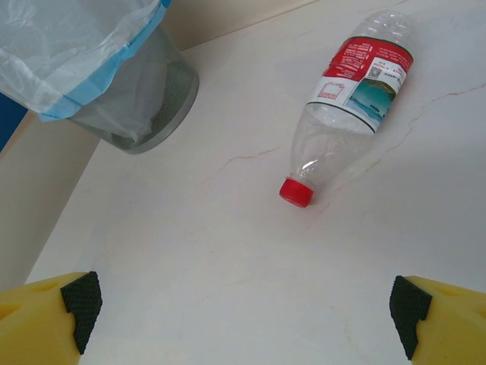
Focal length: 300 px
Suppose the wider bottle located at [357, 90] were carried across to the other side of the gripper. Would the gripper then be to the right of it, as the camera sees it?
yes

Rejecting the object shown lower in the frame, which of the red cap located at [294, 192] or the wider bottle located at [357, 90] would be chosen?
the wider bottle

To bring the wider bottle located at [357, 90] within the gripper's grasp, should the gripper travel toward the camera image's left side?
no

